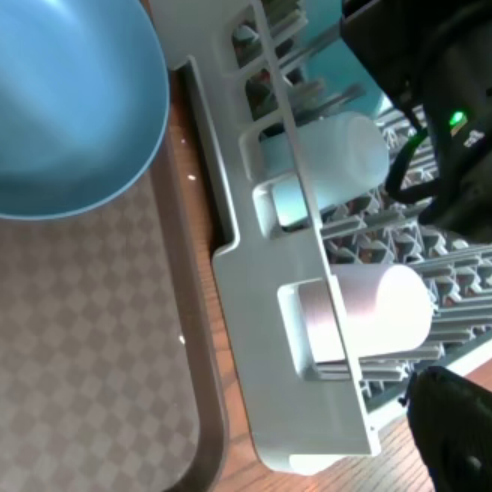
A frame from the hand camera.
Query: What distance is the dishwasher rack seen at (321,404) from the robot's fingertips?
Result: 25 centimetres
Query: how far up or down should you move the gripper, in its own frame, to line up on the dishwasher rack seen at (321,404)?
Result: 17 centimetres down
